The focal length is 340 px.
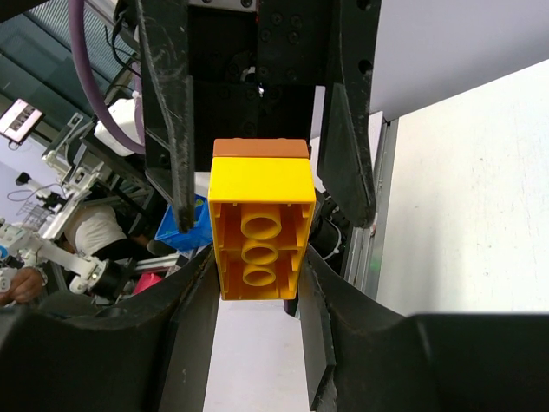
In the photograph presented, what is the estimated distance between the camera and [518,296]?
1.124 ft

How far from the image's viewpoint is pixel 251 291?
137 mm

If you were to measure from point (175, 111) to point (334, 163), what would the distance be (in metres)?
0.08

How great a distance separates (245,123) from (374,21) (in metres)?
0.08

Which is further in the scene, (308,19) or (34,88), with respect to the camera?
(34,88)

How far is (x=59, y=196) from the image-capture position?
9.412 ft

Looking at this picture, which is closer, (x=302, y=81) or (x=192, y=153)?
(x=192, y=153)

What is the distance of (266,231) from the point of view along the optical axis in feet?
0.37

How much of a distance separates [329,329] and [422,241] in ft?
1.40

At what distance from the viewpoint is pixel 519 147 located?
1.425 ft

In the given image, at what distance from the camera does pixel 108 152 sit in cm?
49.2

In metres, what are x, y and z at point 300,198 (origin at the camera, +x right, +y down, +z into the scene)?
(0.008, -0.002, 0.100)

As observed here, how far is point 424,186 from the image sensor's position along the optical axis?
1.662 ft

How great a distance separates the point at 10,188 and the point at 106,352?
3659 mm

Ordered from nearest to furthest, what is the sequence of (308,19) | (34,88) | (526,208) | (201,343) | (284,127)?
(201,343), (308,19), (284,127), (526,208), (34,88)

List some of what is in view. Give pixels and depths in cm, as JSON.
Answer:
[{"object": "yellow brick", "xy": [259, 207], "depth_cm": 10.5}]

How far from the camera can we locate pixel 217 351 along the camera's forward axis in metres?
0.61

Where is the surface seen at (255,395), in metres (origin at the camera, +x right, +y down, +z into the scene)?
(-0.028, 0.282, 0.496)
